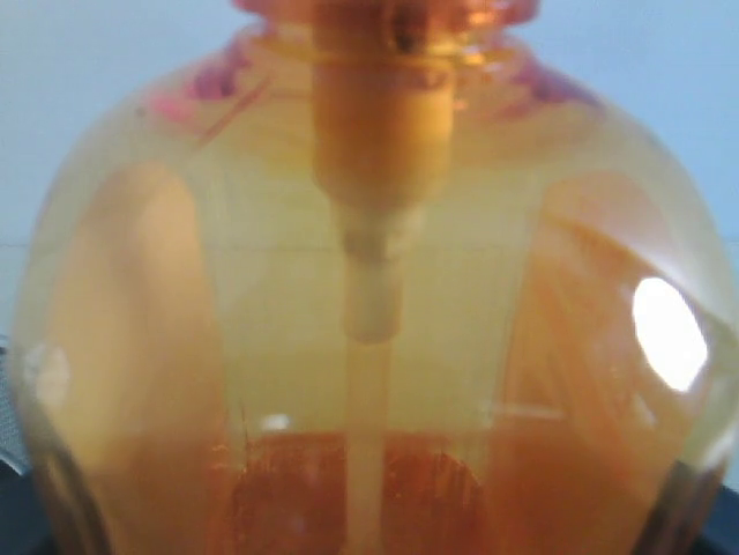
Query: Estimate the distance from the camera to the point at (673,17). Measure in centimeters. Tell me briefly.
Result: 37.6 centimetres, roughly.
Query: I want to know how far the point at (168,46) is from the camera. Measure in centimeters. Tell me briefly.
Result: About 37.2 centimetres.
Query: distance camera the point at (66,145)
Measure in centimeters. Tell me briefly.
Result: 40.3 centimetres or so.
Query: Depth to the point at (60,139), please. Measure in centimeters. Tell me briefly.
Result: The camera is 40.1 centimetres from the point at (60,139).
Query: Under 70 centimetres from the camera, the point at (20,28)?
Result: yep
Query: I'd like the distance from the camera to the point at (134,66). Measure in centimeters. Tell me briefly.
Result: It's 37.7 centimetres away.
